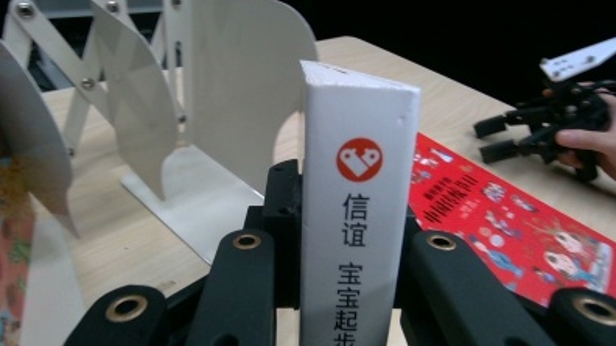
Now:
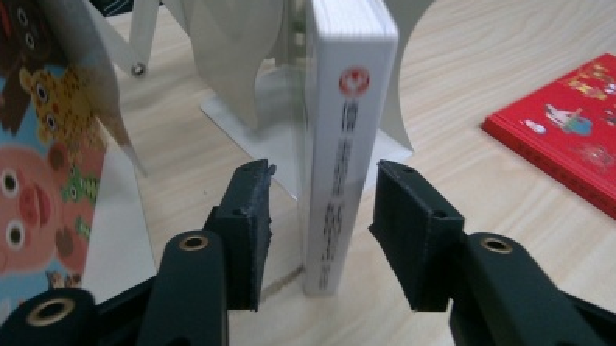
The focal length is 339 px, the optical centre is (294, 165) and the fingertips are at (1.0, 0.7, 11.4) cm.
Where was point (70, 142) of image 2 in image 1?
[13, 215]
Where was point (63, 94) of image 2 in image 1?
[9, 178]
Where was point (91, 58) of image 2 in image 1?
[36, 150]
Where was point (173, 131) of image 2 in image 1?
[96, 200]
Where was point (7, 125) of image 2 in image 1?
out of view
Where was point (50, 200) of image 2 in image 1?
[3, 262]
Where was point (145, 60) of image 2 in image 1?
[75, 145]
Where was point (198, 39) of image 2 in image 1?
[121, 130]
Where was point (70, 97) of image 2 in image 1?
[13, 179]
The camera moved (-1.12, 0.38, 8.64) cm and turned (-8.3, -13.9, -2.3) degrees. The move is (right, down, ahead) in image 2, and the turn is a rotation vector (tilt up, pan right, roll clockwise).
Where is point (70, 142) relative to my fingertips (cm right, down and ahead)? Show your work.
Match in image 1: (13, 215)
Lens distortion: small
Corrected for the turn = (13, 215) rotated by (8.3, 13.9, 2.3) degrees = (131, 154)
Parallax in x = 131 - 70 = 61 px
Pixels from centre = 131 - 294 = -163 px
Depth = (focal length · move right - pixels from centre · move ahead) / parallax = (339 · (-1.12) - (-163) · 8.64) / 61 = (-379.68 - (-1408.32)) / 61 = 1028.64 / 61 = 16.9 cm
Right of the camera = (x - centre x) · depth / focal length = (70 - 294) · 16.9 / 339 = -11.2 cm
Down from the camera = (y - centre y) · depth / focal length = (142 - 165) · 16.9 / 339 = -1.1 cm
Offset = (right, down, depth) - fingertips = (-11.2, -1.1, 16.9) - (1.0, 0.7, 11.4) = (-12.2, -1.8, 5.5) cm
Between the fingers? no
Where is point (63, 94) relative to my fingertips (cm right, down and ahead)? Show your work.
Match in image 1: (9, 178)
Lens distortion: small
Corrected for the turn = (9, 178) rotated by (8.3, 13.9, 2.3) degrees = (127, 122)
Parallax in x = 127 - 63 = 64 px
Pixels from centre = 127 - 294 = -167 px
Depth = (focal length · move right - pixels from centre · move ahead) / parallax = (339 · (-1.12) - (-167) · 8.64) / 64 = (-379.68 - (-1442.88)) / 64 = 1063.2 / 64 = 16.6 cm
Right of the camera = (x - centre x) · depth / focal length = (63 - 294) · 16.6 / 339 = -11.3 cm
Down from the camera = (y - centre y) · depth / focal length = (94 - 165) · 16.6 / 339 = -3.5 cm
Offset = (right, down, depth) - fingertips = (-11.3, -3.5, 16.6) - (1.0, 0.7, 11.4) = (-12.3, -4.2, 5.2) cm
Between the fingers? no
